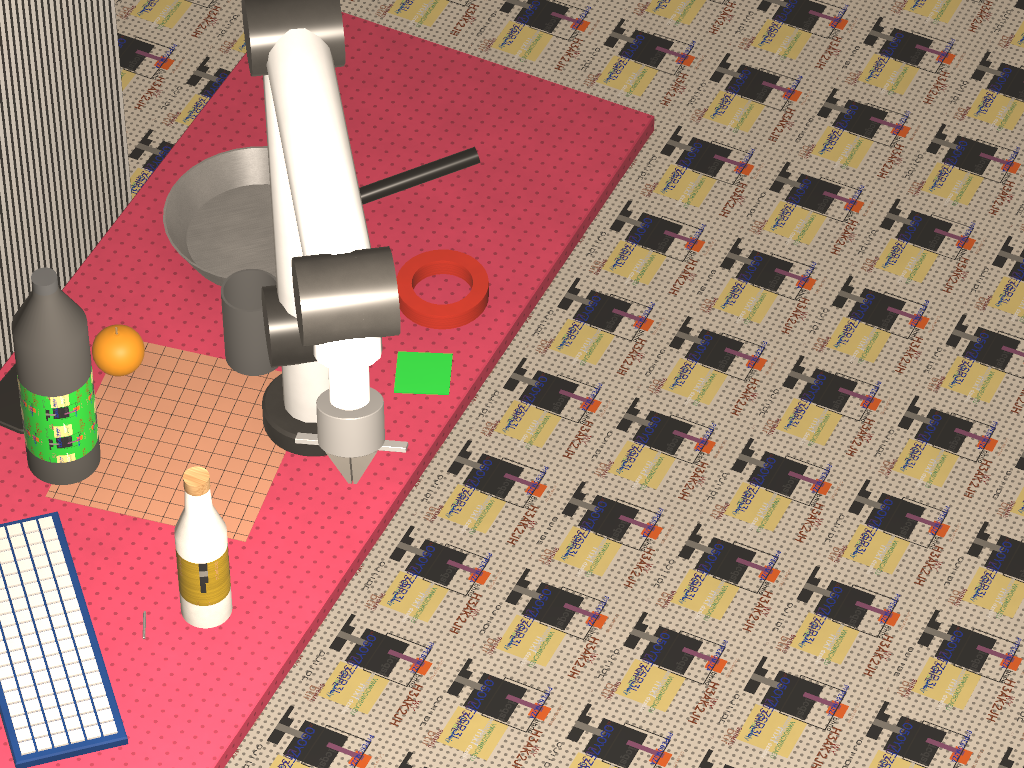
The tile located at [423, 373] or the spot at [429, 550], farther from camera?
That would be the spot at [429, 550].
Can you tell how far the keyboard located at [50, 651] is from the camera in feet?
Roughly 17.1 ft from the viewpoint.
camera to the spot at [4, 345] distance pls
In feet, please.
It's 20.4 ft away.
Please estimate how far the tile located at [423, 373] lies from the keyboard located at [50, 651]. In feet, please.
It's about 2.0 ft.
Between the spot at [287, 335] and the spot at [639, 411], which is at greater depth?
I'd go with the spot at [639, 411].
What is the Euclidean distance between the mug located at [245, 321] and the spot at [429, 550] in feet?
I'd say 3.3 ft.
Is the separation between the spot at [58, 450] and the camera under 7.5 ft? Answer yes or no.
No
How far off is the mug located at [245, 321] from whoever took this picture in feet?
Looks like 17.9 ft.
